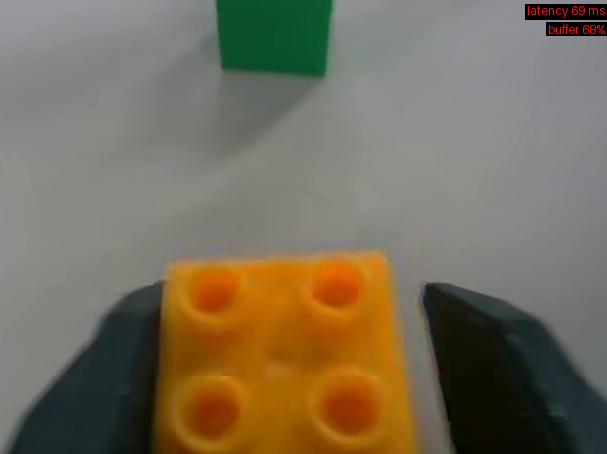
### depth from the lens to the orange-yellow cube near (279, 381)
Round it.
8 cm

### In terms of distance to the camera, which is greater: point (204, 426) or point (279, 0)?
point (279, 0)

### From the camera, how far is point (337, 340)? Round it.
8 cm

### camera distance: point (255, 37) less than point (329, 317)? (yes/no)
no

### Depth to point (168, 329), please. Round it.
8 cm

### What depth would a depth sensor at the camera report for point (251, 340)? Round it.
8 cm

